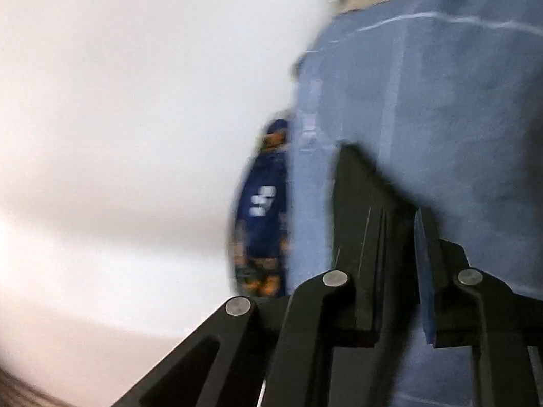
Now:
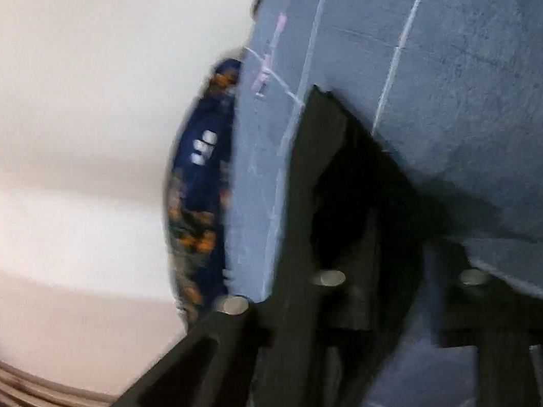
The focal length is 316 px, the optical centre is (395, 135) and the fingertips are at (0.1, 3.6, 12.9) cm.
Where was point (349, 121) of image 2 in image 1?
[363, 164]
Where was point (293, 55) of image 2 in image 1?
[329, 114]
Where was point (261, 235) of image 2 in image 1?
[315, 269]
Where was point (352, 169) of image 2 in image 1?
[372, 204]
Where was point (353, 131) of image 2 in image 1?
[369, 173]
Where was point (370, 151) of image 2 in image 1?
[382, 186]
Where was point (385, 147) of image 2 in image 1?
[390, 181]
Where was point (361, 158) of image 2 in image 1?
[377, 194]
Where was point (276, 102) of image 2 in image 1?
[320, 155]
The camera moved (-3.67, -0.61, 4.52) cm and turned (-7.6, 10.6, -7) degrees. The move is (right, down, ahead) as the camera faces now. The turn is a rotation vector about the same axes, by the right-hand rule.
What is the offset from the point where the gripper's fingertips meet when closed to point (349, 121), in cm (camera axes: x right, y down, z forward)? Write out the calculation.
In image 1: (363, 164)
Lens distortion: small
With the camera's turn undone = (363, 164) rotated by (7.6, -10.6, 7) degrees = (301, 114)
Disparity in x = 301 - 349 = -48 px
Pixels from centre = 301 - 395 = -94 px
Depth = (focal length * move right - pixels from centre * move ahead) / disparity = (316 * (-3.67) - (-94) * 4.52) / (-48) = (-1159.72 - (-424.88)) / (-48) = -734.84 / (-48) = 15.3 cm
Right of the camera = (x - centre x) * depth / focal length = (349 - 395) * 15.3 / 316 = -2.2 cm
Down from the camera = (y - centre y) * depth / focal length = (121 - 135) * 15.3 / 316 = -0.7 cm
From the fingertips = (right, down, depth) - fingertips = (-2.2, -0.7, 15.3) - (0.1, 3.6, 12.9) = (-2.3, -4.3, 2.4) cm
Is that point where the fingertips would close? no
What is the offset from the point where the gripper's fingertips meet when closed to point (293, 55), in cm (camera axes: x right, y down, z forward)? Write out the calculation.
In image 1: (329, 114)
Lens distortion: too large to triangulate
Depth by eye: about 26.8 cm
Right of the camera: about -9.2 cm
Down from the camera: about -7.2 cm
From the fingertips = (right, down, depth) - fingertips = (-9.2, -7.2, 26.8) - (0.1, 3.6, 12.9) = (-9.3, -10.8, 13.9) cm
Is that point where the fingertips would close? no
